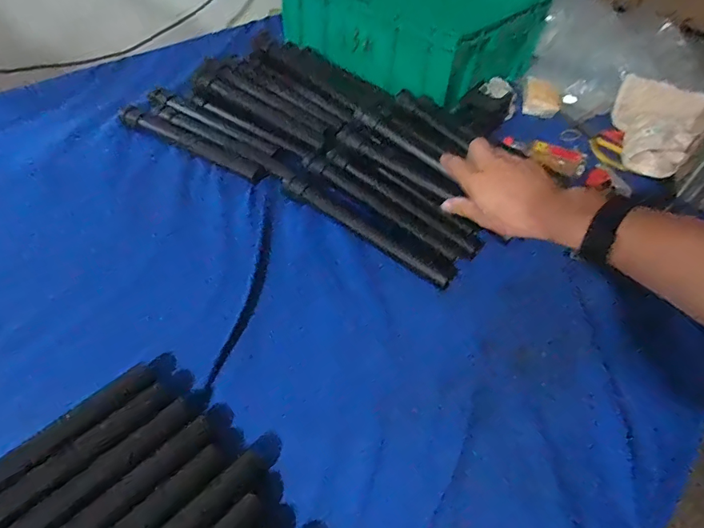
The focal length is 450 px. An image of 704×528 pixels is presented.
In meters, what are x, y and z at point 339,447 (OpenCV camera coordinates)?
(-0.011, 0.162, 0.396)

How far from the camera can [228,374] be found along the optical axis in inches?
17.04

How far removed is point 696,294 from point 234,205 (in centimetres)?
49.8

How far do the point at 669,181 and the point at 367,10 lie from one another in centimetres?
53.6

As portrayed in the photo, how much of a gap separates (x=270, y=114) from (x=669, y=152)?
0.588 m

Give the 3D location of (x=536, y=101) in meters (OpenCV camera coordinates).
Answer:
(0.318, -0.280, 0.772)

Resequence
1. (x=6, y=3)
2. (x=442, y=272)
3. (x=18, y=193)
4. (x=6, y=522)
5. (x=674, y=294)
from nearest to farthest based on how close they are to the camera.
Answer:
(x=6, y=522), (x=674, y=294), (x=442, y=272), (x=18, y=193), (x=6, y=3)

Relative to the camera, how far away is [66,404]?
0.408 meters

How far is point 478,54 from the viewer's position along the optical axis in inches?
28.35

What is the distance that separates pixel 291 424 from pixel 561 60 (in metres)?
0.835

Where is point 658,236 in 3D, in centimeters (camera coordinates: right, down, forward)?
(25.6, -2.3, 37.3)

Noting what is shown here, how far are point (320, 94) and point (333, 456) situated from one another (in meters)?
0.531

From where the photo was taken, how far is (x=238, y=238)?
54.3 cm

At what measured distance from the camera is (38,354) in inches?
17.48

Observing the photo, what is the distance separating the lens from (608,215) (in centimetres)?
64.3

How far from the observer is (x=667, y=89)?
746mm

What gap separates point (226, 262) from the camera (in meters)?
0.519

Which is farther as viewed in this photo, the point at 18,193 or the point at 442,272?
the point at 18,193

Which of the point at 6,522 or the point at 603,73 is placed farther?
the point at 603,73

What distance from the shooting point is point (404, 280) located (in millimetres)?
507

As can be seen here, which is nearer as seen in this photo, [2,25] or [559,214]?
[559,214]

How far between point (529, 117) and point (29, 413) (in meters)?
0.786

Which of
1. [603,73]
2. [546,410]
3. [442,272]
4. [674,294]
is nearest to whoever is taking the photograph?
[674,294]
